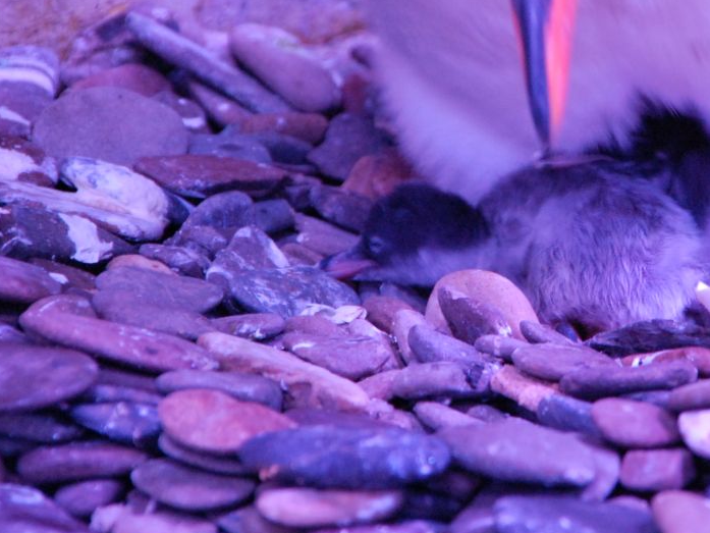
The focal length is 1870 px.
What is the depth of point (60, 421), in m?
0.50
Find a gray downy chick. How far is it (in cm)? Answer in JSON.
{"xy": [550, 243], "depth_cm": 66.0}
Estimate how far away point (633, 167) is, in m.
0.68
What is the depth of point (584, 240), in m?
0.65
